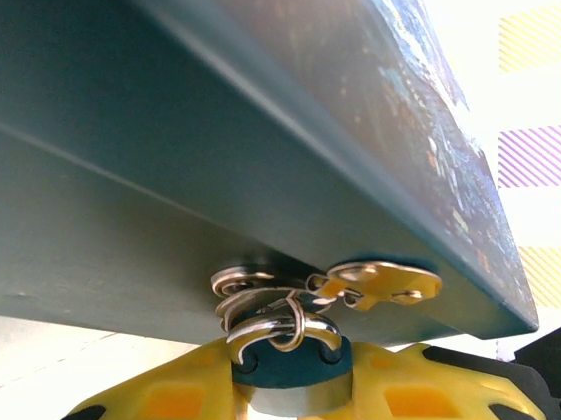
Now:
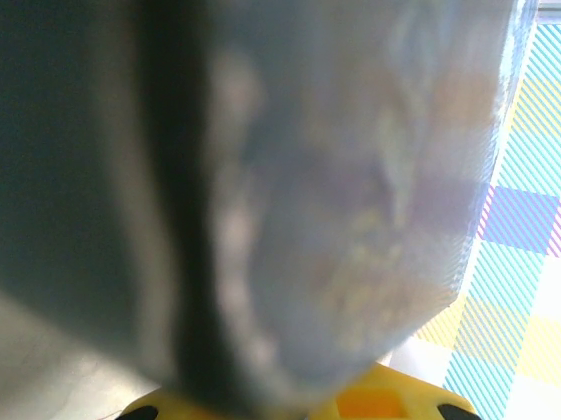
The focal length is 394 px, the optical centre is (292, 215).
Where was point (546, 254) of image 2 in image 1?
out of view
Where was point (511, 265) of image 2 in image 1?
out of view
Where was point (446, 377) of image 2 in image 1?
out of view
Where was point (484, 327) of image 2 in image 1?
out of view
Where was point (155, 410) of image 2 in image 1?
on the gripper
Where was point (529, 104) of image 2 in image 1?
out of view
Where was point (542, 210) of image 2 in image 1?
out of view
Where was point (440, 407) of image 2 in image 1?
on the gripper
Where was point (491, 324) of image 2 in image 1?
out of view
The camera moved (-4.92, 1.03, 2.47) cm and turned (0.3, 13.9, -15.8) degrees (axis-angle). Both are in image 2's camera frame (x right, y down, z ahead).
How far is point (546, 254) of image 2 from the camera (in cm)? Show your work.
In image 1: out of view, so can't triangulate
Estimated depth ≈ 56.6 cm
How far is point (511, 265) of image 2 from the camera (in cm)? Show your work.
In image 1: out of view, so can't triangulate
Estimated depth ≈ 58.2 cm
